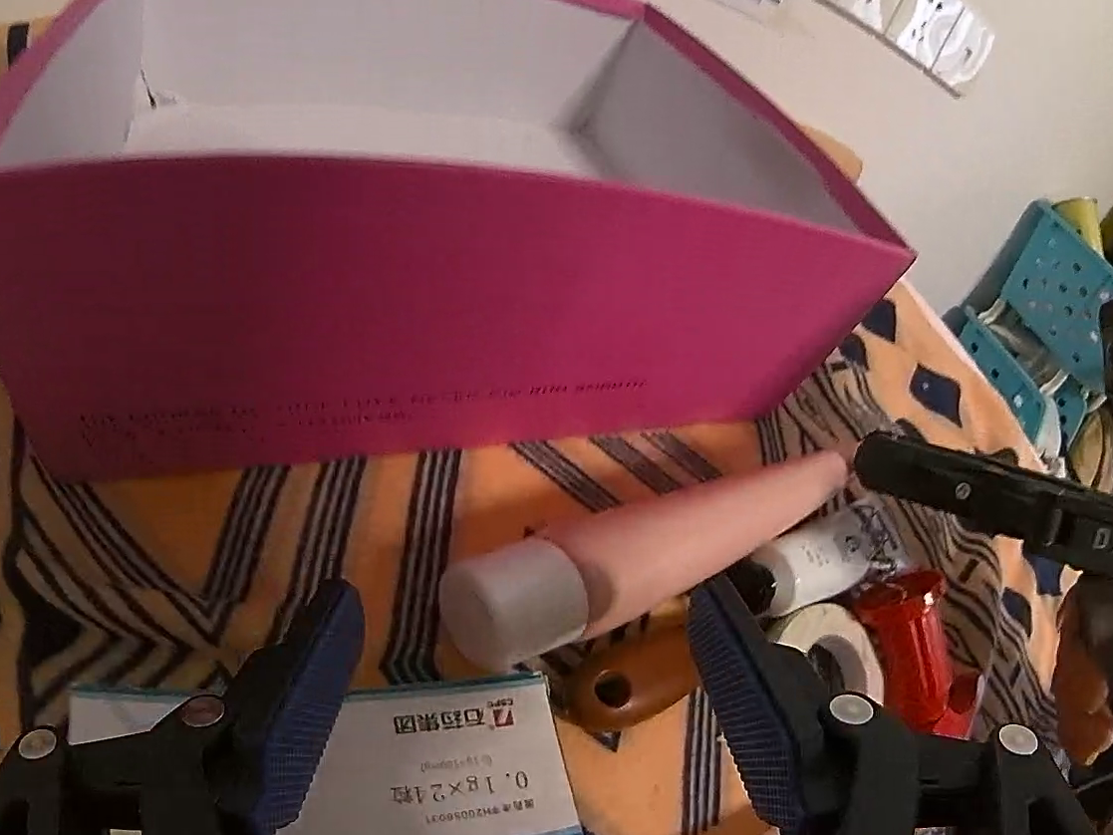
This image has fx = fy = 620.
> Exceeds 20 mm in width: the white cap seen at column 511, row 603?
yep
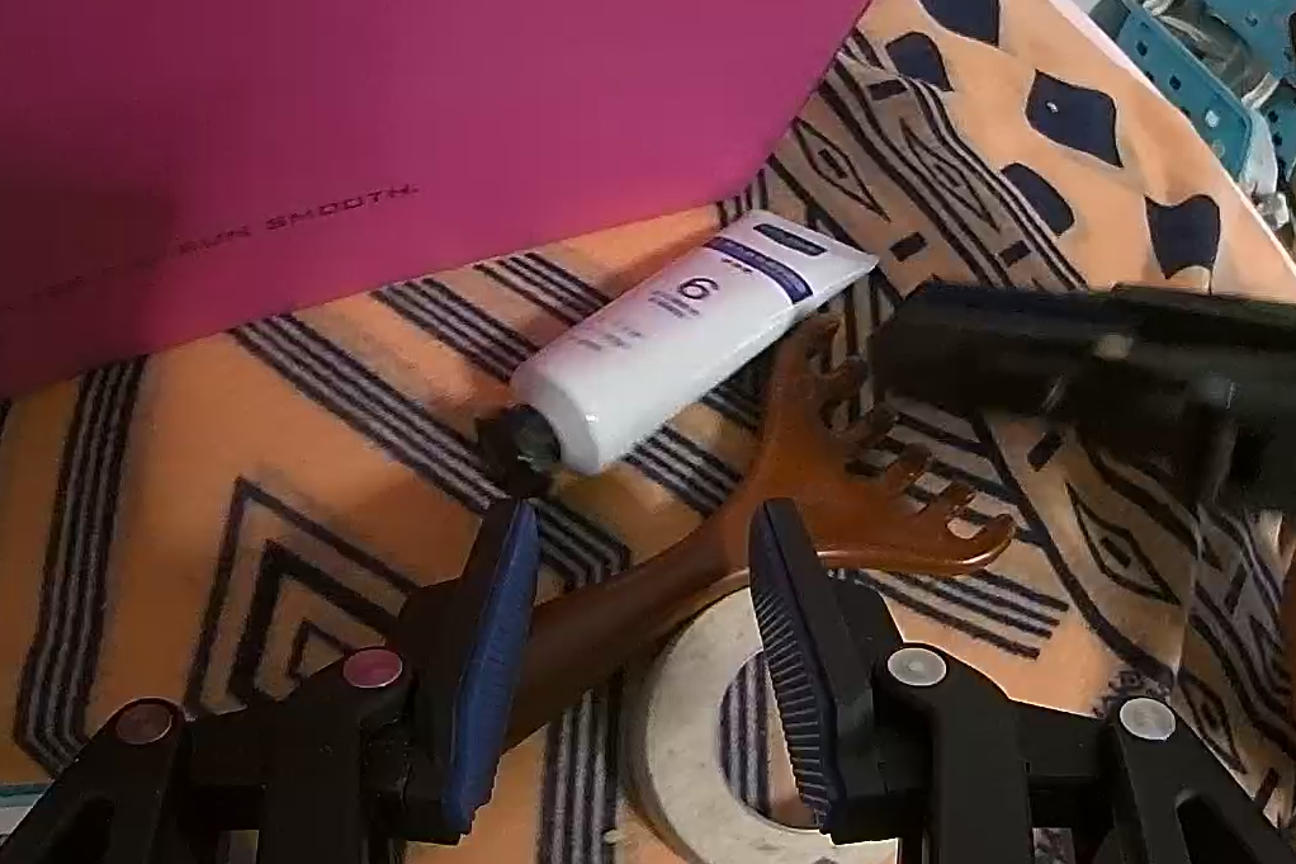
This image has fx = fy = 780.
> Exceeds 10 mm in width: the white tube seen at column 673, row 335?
yep
